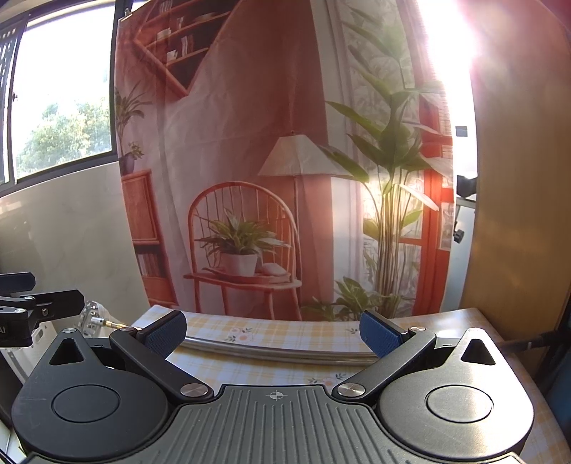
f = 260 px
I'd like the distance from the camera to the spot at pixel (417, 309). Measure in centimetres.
Around 78.6 cm.
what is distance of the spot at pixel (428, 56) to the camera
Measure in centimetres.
Around 52.6 cm.
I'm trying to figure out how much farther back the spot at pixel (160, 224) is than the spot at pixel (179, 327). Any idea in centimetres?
Around 86.7 cm.
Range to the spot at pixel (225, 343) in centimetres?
Around 52.2 cm.
